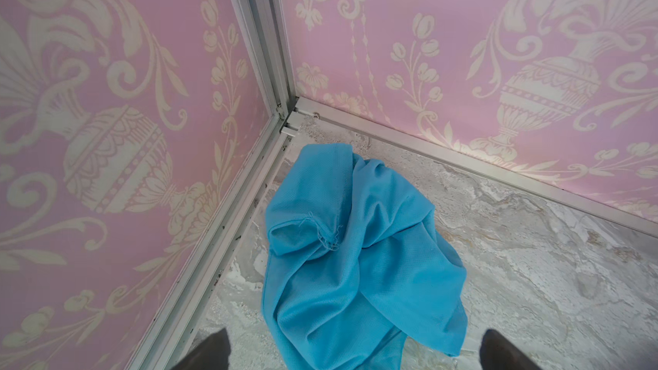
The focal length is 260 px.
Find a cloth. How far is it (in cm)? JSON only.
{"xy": [366, 274], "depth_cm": 25.5}
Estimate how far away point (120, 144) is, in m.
0.206
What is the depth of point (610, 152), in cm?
30.6
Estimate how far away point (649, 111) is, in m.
0.255
